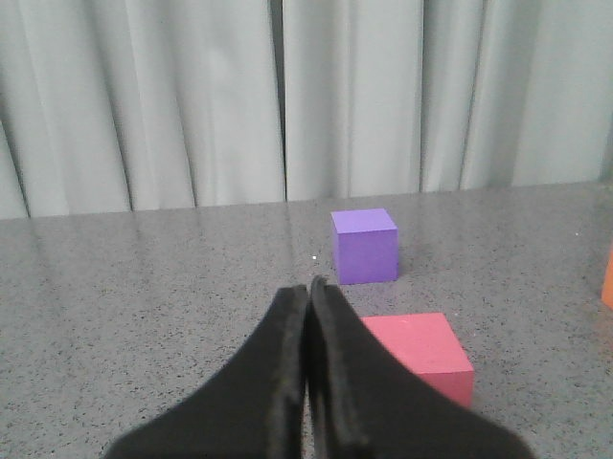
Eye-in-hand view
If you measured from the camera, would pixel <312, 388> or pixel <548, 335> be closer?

pixel <312, 388>

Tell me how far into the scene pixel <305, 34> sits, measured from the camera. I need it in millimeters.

651 millimeters

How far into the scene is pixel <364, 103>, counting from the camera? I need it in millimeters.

691 millimeters

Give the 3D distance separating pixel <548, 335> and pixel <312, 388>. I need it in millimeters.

364 millimeters

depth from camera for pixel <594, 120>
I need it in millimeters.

720 millimeters

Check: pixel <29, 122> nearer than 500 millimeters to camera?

no

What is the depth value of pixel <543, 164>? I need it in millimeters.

748 millimeters

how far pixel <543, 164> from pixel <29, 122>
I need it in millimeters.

770 millimeters

